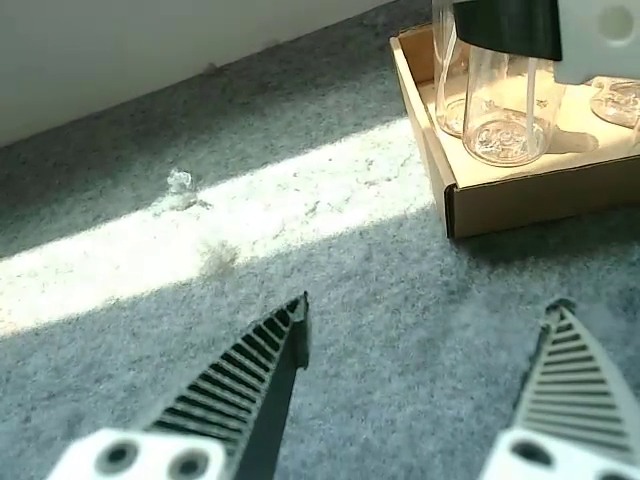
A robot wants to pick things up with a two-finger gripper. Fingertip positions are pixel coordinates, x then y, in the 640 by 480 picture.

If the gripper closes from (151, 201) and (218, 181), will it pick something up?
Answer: Yes

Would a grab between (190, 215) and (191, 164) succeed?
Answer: Yes

